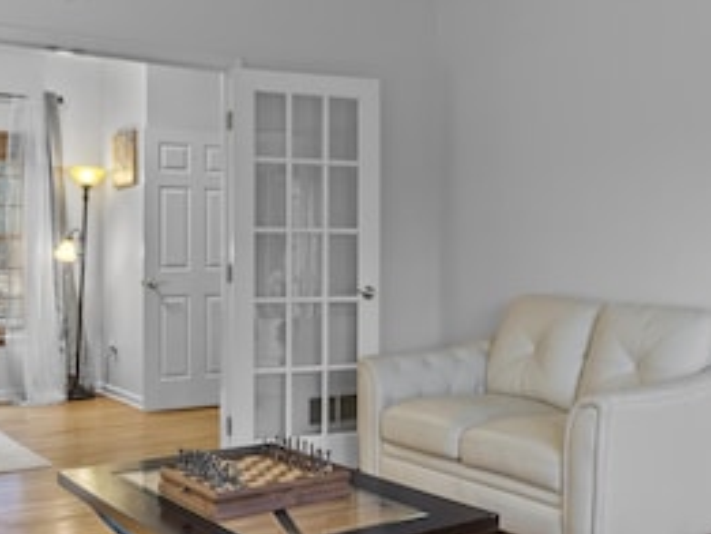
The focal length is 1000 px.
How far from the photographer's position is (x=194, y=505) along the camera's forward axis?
2552mm

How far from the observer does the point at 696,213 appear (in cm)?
398

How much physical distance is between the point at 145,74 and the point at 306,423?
3273 millimetres

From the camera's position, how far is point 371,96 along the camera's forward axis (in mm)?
5310

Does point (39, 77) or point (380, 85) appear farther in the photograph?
point (39, 77)

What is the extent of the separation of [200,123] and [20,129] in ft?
4.56

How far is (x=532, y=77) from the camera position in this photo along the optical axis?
4948 mm

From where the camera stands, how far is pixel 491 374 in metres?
4.57

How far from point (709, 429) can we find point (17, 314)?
5901mm

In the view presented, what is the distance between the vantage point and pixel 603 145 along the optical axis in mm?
4485

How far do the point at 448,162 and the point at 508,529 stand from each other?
259 cm

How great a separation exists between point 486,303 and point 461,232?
0.45 meters

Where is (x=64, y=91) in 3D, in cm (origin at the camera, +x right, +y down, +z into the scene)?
(-221, -136, 805)

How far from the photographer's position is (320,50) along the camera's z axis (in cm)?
531

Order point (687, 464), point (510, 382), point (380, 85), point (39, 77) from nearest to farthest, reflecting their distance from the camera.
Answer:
point (687, 464)
point (510, 382)
point (380, 85)
point (39, 77)

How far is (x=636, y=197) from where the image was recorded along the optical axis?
4.29 metres

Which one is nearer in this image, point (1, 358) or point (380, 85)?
point (380, 85)

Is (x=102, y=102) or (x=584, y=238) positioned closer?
(x=584, y=238)

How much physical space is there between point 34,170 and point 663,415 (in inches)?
231

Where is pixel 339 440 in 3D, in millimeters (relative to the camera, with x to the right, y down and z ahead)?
(-70, 909, 5331)

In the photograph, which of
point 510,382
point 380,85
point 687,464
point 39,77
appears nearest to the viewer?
point 687,464

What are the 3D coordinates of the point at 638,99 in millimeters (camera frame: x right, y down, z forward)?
(1256, -743, 4278)

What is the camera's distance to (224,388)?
5097mm
